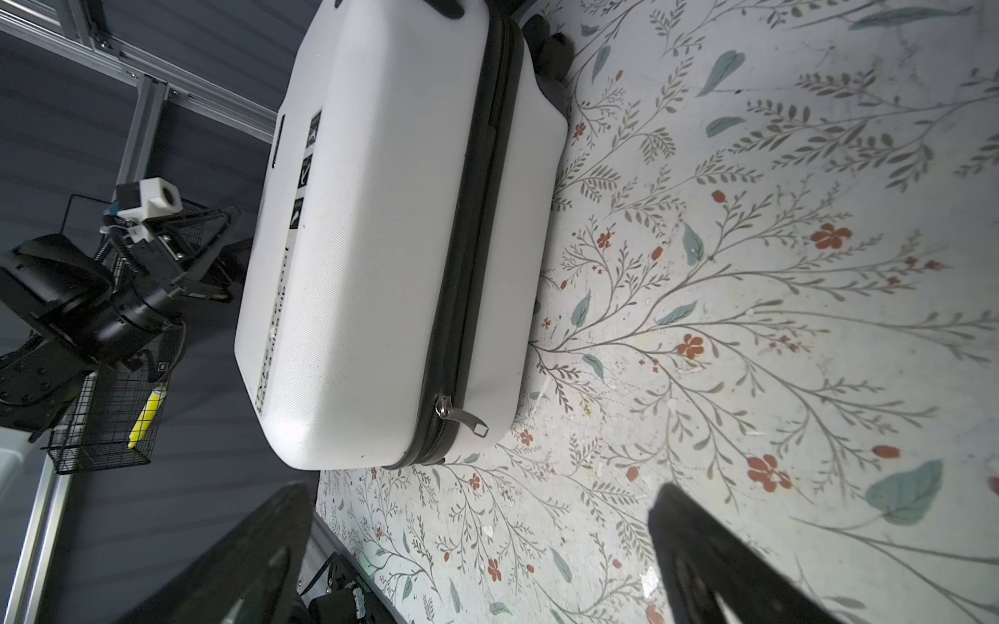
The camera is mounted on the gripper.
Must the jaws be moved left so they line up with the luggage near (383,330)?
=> yes
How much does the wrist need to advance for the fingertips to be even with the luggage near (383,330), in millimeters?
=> 127 millimeters
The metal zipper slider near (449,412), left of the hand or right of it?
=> left
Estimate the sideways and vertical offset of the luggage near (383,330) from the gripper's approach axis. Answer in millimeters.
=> left 59 millimeters / down 24 millimeters
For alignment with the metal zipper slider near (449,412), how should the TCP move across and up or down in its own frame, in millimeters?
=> left 20 millimeters / down 87 millimeters
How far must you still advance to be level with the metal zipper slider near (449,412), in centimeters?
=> 12.7 centimeters
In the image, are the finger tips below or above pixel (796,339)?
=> below
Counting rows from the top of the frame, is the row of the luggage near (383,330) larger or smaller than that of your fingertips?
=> smaller
